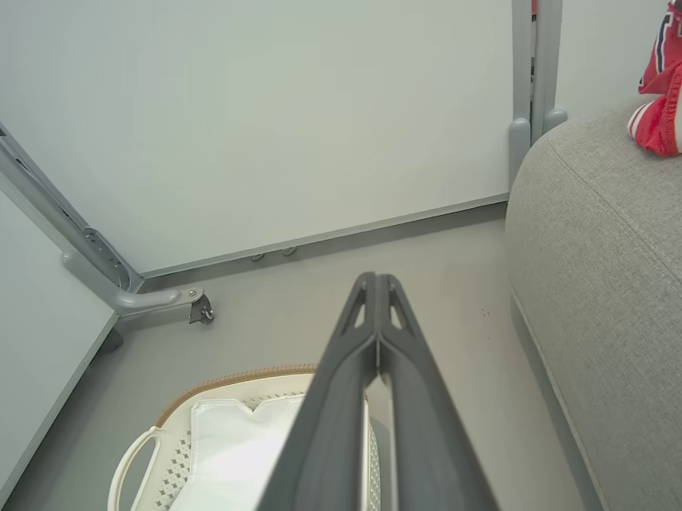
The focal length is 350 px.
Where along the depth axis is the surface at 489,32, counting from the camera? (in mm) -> I'd say 555 mm.
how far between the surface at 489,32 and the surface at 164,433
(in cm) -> About 78.4 cm.
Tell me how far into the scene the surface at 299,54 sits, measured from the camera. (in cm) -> 59.7 cm from the camera.
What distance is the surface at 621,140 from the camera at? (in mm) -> 308 mm, roughly.
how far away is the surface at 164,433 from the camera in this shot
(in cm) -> Estimated at 48.0 cm.
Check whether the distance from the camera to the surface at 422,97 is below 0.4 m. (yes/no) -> no
